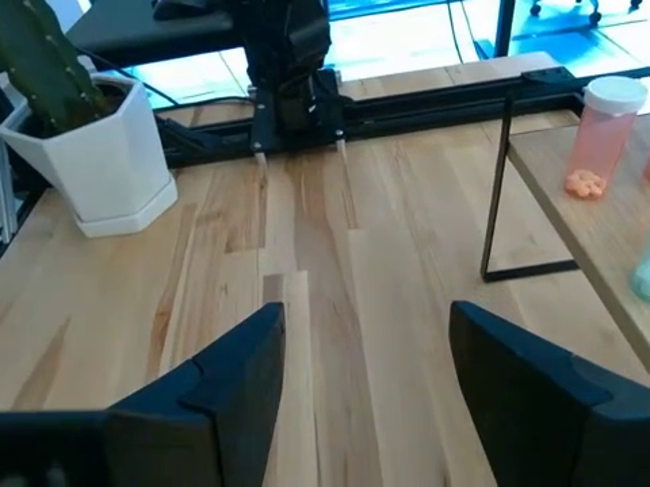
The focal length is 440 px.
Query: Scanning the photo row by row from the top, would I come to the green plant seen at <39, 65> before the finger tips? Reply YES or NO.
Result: YES
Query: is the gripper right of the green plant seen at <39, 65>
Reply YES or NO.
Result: YES
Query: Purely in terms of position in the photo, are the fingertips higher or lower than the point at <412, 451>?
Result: higher
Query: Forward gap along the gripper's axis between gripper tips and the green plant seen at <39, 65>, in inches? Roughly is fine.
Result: about 13 in
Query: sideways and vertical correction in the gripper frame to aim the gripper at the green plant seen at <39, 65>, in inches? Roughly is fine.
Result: 11 in left / 3 in up
